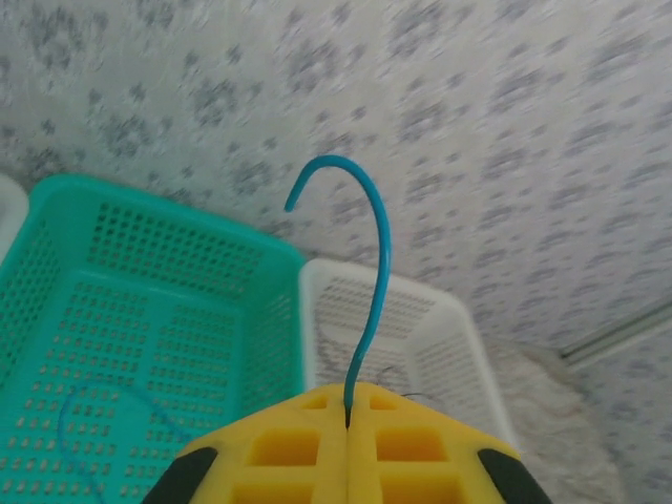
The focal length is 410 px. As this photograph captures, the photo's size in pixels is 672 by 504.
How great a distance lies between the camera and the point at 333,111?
1.202 feet

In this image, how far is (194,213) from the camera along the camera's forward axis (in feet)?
1.386

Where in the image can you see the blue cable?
(386, 252)

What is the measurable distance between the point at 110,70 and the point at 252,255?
0.218 m

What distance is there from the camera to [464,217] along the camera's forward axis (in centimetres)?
50.0

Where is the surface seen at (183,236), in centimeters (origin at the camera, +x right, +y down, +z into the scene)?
(-16.5, -1.7, 43.0)

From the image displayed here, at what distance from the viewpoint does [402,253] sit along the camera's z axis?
1.774 ft

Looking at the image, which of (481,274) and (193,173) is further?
(481,274)

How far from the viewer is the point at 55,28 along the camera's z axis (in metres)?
0.289

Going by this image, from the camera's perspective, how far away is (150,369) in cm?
40.9

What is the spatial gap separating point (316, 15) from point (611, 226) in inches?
18.80

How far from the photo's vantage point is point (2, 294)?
305 mm

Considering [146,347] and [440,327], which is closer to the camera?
[146,347]

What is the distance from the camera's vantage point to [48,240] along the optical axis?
0.364m

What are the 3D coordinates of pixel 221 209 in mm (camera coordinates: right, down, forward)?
(-129, -46, 442)

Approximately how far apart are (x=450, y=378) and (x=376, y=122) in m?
0.347

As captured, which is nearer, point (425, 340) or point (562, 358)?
point (425, 340)

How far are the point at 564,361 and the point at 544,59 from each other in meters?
0.684
